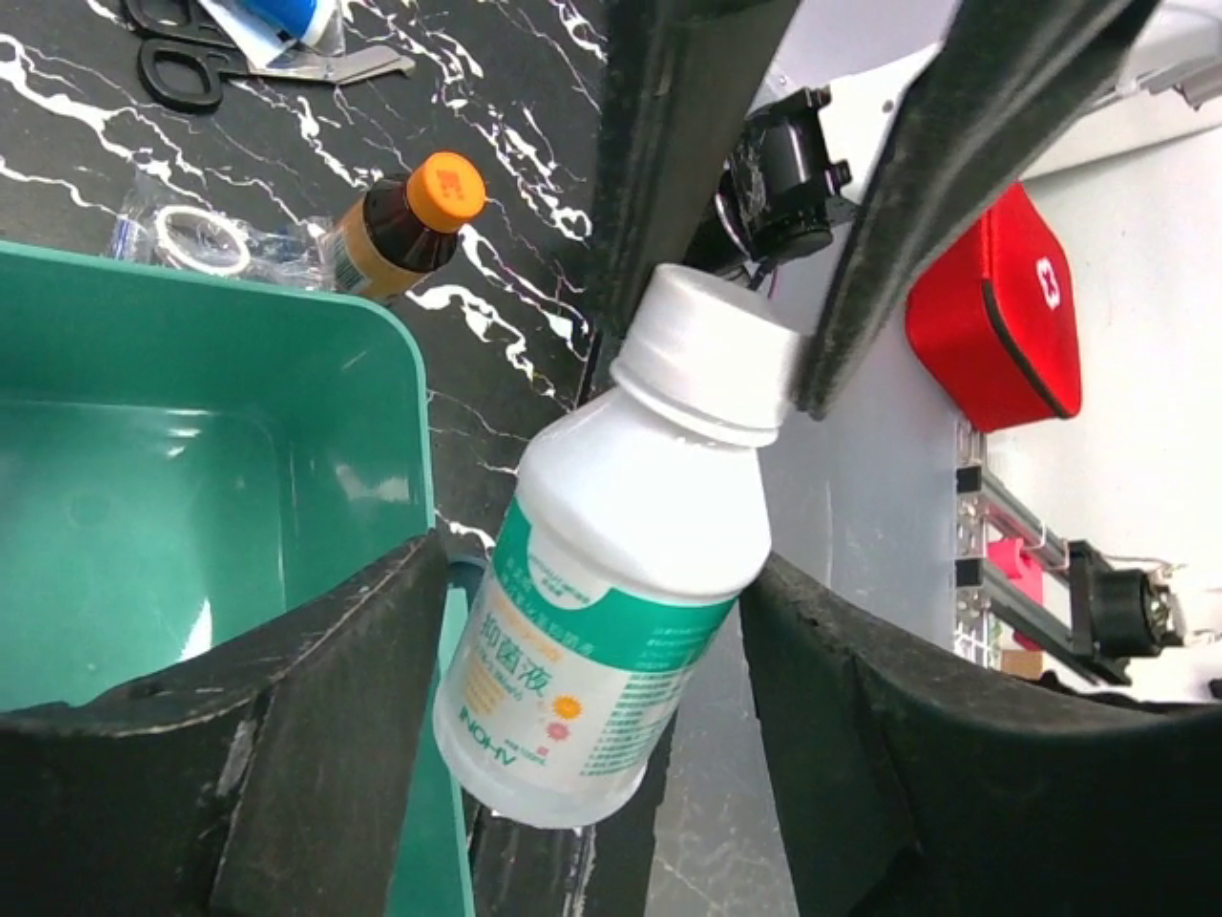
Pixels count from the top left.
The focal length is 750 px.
- If the bottle at (x=634, y=535) and the orange cap at (x=447, y=195) were accidentally swapped, on which side of the orange cap at (x=447, y=195) would the bottle at (x=634, y=535) then be, right or left? Return JSON.
- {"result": "left"}
- Suppose the robot is aiming for the orange cap at (x=447, y=195) but is positioned above the bottle at (x=634, y=535) by mistake. To fix this, should it move right or left? Return JSON.
- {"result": "left"}
- Suppose a leash fixed at the camera lets a toy go as far as the orange cap at (x=447, y=195) at most. Could the toy get to the bottle at (x=634, y=535)? Return JSON.
- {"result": "yes"}
- Switching sharp focus from the bottle at (x=634, y=535) to the orange cap at (x=447, y=195), should the focus distance move nearer or farther? Return JSON.
- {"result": "farther"}
